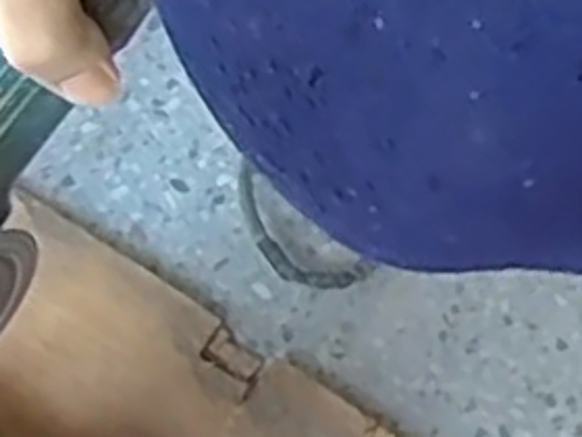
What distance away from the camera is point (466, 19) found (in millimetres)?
137

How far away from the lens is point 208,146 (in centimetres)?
54.4

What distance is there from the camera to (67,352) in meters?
0.500

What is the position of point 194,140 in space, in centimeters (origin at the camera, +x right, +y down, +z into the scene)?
(-4.4, -3.5, 54.5)

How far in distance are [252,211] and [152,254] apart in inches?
1.90

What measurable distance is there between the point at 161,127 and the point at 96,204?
0.151ft

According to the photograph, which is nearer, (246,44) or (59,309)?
(246,44)

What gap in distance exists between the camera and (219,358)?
501mm

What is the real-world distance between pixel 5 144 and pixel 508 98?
0.280 meters

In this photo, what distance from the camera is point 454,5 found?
0.137m

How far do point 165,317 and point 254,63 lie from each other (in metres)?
0.350

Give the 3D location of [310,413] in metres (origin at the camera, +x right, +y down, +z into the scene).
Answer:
(0.008, 0.079, 0.482)

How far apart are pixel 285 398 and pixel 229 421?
2.5cm

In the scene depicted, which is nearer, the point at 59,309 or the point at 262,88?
the point at 262,88

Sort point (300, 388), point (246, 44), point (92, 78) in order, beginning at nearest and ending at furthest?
1. point (246, 44)
2. point (92, 78)
3. point (300, 388)

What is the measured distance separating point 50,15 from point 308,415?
20.4cm

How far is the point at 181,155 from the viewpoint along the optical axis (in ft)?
1.781

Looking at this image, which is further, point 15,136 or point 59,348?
point 59,348

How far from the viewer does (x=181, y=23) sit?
17.3cm

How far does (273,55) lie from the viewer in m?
0.160

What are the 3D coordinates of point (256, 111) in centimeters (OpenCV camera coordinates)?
(-0.5, -1.5, 17.1)

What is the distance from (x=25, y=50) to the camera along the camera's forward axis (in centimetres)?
35.9

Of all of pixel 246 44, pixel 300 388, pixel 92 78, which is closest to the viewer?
pixel 246 44
